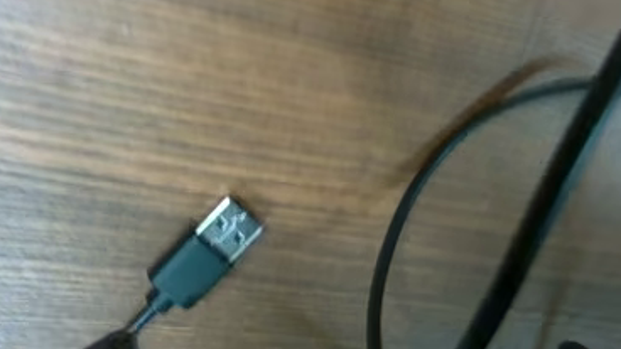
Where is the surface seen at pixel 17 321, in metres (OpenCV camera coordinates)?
(-0.076, 0.038, 0.148)

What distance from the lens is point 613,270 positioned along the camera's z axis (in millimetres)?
174

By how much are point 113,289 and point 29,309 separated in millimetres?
21

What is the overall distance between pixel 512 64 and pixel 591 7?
2.8 centimetres

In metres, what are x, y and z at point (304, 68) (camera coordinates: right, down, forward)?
(-0.001, -0.027, 0.140)

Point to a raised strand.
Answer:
(606, 88)

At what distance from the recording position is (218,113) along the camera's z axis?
0.459 feet

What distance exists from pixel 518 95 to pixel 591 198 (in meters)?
0.044

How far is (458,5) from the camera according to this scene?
14.0 cm

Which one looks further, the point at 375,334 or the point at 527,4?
the point at 375,334

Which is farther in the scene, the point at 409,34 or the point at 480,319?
the point at 480,319

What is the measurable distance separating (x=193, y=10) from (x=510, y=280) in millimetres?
122

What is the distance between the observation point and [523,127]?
15.4 centimetres

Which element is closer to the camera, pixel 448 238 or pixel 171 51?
pixel 171 51

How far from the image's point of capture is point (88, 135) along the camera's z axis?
137 mm

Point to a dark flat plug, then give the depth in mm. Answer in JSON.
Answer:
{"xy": [220, 246], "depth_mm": 149}

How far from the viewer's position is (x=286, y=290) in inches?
6.18

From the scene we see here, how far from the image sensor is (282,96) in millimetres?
141

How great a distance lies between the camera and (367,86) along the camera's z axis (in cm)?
14.3
